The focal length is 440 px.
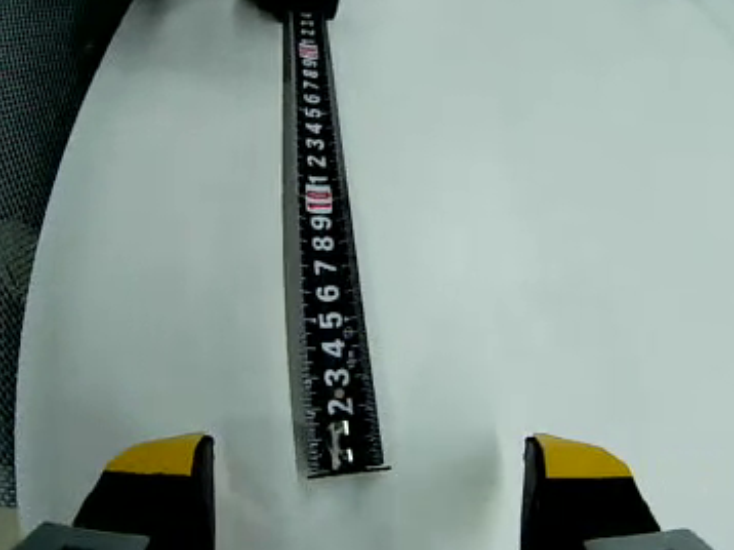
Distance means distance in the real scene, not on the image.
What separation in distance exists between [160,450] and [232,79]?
0.195 meters

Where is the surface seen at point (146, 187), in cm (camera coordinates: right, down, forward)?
(-10.4, -3.9, 18.2)

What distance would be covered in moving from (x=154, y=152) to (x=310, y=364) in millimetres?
132

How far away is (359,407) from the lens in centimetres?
13.9

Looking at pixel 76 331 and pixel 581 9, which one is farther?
pixel 581 9

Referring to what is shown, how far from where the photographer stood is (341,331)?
149 millimetres

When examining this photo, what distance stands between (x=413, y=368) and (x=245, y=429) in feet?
0.216

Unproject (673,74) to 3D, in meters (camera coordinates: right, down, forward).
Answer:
(0.245, -0.150, 0.254)

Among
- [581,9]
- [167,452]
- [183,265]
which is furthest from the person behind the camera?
[581,9]

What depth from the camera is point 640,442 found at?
5.92 inches

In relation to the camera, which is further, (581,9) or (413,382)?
(581,9)

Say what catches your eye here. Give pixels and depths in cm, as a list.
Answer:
- hook [343,460]: 13.0 cm
- blade [320,241]: 16.5 cm

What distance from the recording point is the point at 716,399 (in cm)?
15.8

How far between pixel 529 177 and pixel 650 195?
0.256ft

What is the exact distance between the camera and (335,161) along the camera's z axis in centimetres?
18.3

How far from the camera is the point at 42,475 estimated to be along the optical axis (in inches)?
5.00

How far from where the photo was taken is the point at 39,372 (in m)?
0.144

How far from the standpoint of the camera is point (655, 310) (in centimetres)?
17.5
